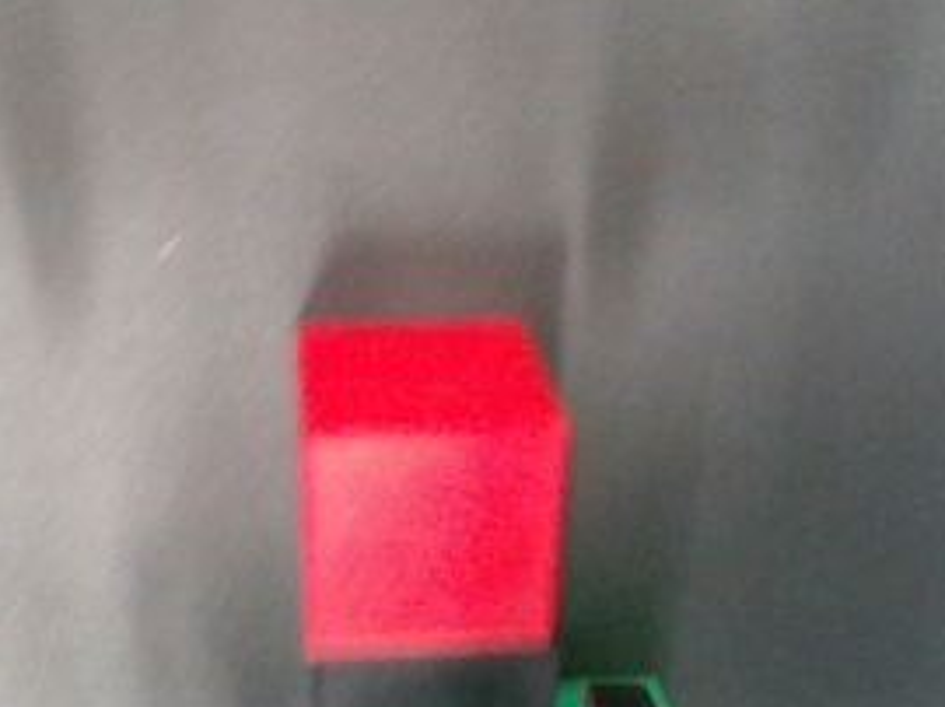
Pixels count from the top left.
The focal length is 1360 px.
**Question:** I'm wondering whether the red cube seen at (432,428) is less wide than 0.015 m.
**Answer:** no

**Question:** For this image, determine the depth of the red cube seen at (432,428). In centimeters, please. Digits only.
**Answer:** 17.4

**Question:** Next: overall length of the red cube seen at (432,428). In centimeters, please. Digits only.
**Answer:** 4.9

